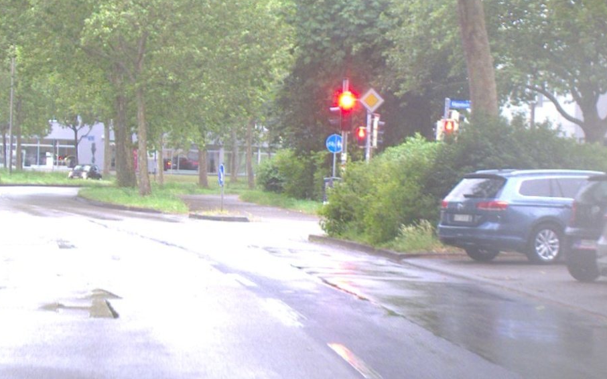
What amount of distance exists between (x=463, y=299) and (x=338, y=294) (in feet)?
35.6

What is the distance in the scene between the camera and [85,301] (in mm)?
22600

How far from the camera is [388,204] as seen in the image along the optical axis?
40.3 m

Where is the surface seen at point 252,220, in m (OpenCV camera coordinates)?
(-1.36, 0.83, 62.00)

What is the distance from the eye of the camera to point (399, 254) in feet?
127

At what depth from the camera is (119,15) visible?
3135 inches

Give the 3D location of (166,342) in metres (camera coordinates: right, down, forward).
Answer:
(-1.06, 1.18, 17.72)

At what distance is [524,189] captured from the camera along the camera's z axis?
35299 mm

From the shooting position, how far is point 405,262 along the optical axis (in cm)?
3601

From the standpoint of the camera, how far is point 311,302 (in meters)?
23.0

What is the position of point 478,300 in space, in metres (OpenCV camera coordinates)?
(2.69, 1.69, 35.47)

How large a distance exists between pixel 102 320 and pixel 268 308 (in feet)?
7.69

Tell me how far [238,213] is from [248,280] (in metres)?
36.4

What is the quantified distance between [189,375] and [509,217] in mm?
20402

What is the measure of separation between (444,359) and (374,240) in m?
26.0

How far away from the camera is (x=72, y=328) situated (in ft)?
62.5

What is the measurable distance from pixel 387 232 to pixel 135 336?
22.0 m

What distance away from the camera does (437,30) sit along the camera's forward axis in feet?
262
